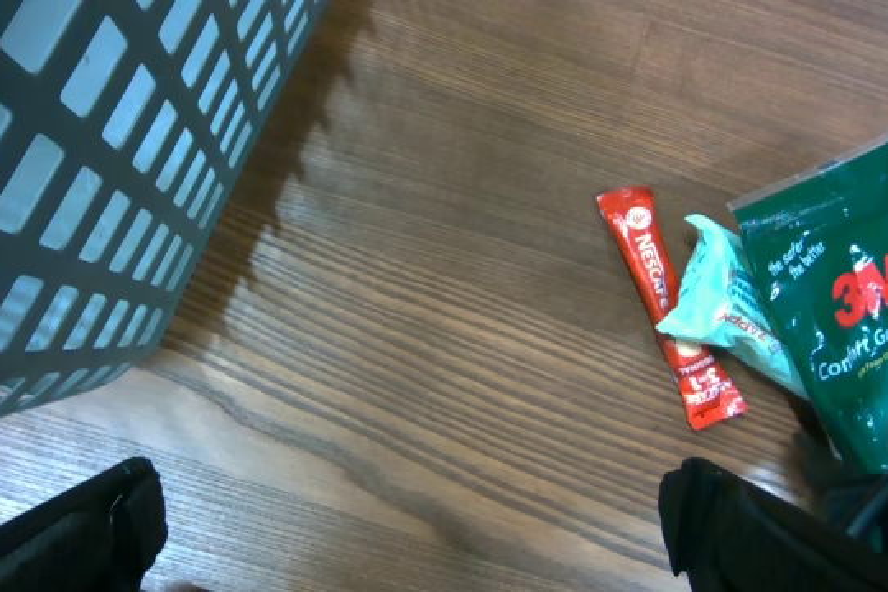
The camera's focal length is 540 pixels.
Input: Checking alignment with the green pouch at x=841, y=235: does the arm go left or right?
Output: right
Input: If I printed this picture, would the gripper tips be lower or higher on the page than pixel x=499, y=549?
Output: higher
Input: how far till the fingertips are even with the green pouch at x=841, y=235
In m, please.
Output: 0.214 metres
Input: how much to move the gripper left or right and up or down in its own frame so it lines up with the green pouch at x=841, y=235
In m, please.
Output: right 0.237 metres; down 0.028 metres
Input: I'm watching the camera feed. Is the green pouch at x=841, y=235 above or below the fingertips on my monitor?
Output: above
